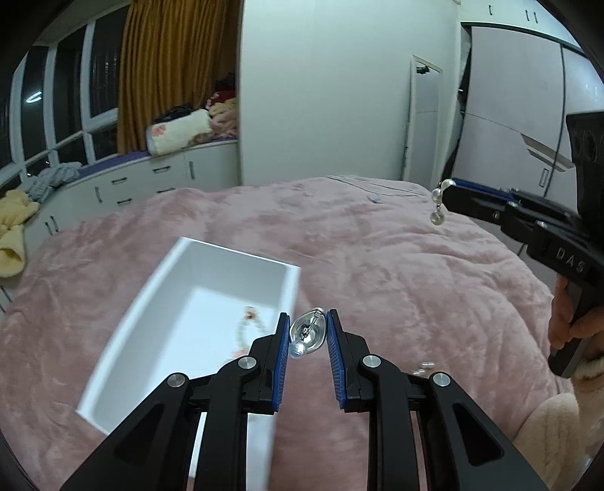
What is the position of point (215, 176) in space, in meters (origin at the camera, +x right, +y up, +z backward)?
(-0.622, 0.587, -1.465)

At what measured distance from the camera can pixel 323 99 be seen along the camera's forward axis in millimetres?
1105

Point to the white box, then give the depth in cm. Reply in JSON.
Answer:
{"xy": [177, 287], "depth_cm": 30.5}

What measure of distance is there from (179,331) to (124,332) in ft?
0.414

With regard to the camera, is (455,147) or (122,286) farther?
(455,147)

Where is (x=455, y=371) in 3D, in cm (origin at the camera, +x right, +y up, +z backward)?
(26.1, -19.1, -30.3)

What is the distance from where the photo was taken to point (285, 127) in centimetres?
113.8

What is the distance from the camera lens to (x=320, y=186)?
79.4 cm

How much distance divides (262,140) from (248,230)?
2.765 feet

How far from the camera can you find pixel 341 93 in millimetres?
1117

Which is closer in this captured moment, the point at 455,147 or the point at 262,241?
the point at 262,241

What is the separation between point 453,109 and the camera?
1.378m

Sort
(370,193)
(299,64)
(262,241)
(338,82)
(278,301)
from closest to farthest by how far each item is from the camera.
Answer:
(278,301) → (262,241) → (370,193) → (299,64) → (338,82)

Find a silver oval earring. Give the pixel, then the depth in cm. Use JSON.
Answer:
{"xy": [307, 332], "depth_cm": 11.5}

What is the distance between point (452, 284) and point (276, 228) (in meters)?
0.452

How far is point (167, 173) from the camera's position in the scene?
51.85 inches

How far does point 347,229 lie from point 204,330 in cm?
43.1

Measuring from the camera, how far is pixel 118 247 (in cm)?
44.3

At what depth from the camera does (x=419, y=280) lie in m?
0.471
